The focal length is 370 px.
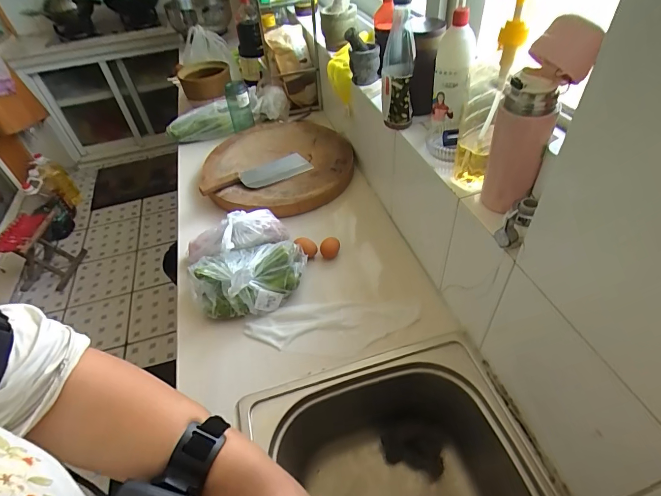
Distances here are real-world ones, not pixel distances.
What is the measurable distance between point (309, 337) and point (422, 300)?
0.247 m

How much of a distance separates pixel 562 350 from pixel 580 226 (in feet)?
0.711

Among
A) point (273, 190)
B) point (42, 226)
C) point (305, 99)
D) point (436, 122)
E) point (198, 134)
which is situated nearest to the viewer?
point (436, 122)

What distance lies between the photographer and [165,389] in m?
0.355

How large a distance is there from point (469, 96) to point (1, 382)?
0.618 metres

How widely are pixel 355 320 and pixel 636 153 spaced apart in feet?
1.589

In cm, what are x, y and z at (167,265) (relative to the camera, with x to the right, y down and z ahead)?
(-70.5, 7.6, 162.0)

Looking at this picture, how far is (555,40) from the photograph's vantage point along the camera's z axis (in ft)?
1.351

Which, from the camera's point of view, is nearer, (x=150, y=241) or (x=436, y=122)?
(x=436, y=122)

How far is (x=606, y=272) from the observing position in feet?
1.547

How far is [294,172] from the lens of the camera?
3.454ft

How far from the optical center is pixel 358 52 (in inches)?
36.07

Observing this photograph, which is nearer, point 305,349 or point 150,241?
point 305,349

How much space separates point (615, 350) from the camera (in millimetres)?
507

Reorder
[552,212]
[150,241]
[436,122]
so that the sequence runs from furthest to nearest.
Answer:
[150,241] → [436,122] → [552,212]

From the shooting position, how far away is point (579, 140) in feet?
1.226

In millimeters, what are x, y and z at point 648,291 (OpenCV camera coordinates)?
(394, 54, 462)

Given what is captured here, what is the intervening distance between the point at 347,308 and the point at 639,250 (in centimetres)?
45.3

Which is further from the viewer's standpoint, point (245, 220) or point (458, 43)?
point (245, 220)

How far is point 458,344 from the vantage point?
2.164 ft

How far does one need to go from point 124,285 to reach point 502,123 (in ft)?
6.796

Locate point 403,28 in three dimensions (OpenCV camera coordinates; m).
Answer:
(0.132, -0.397, 0.677)

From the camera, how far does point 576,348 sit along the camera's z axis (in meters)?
0.541
